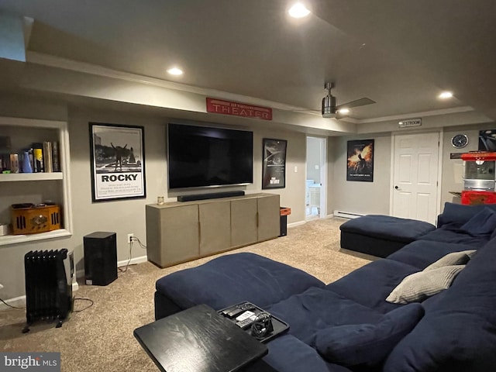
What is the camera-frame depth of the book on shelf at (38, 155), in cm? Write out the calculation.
Edges: (37, 142), (39, 172)
Real size across the view ≈ 29.1 cm
Apparent size = √((39 − 37)² + (172 − 142)²) = 30 px
Focal length ≈ 290 px
Distance from the camera = focal length × real size ÷ apparent size = 290 × 29.1 ÷ 30 = 281.3 cm
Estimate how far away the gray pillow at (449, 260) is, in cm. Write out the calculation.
Edges: (424, 269), (475, 250)
Real size across the view ≈ 39.5 cm
Apparent size = √((475 − 424)² + (269 − 250)²) = 54 px
Distance from the camera = focal length × real size ÷ apparent size = 290 × 39.5 ÷ 54 = 212.1 cm
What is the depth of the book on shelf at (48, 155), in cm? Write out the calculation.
Edges: (47, 141), (48, 172)
Real size across the view ≈ 30.6 cm
Apparent size = √((48 − 47)² + (172 − 141)²) = 31 px
Distance from the camera = focal length × real size ÷ apparent size = 290 × 30.6 ÷ 31 = 286.3 cm
